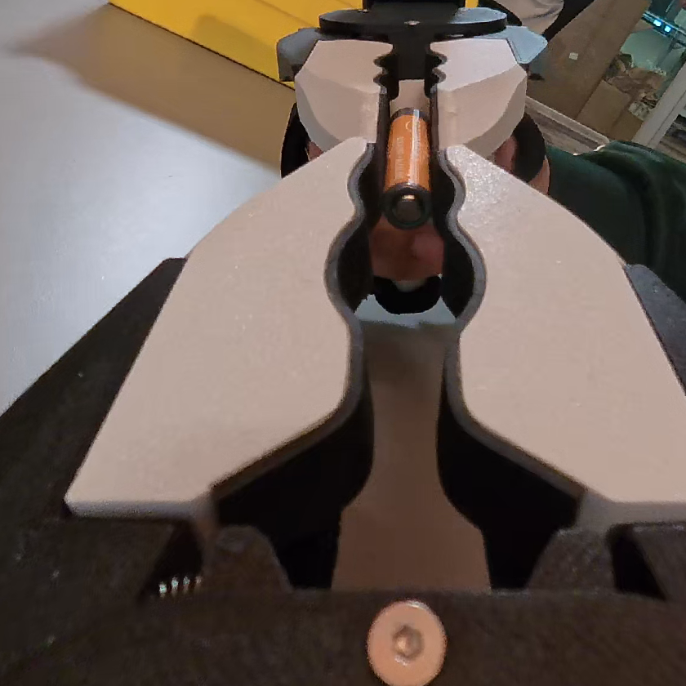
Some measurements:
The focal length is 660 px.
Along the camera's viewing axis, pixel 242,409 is 3 inches out.
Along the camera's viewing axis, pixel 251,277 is 4 inches out.
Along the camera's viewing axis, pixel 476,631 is 2 inches out.
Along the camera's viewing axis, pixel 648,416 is 3 inches out.
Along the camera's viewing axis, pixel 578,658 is 2 inches out.
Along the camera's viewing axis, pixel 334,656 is 2 inches out.
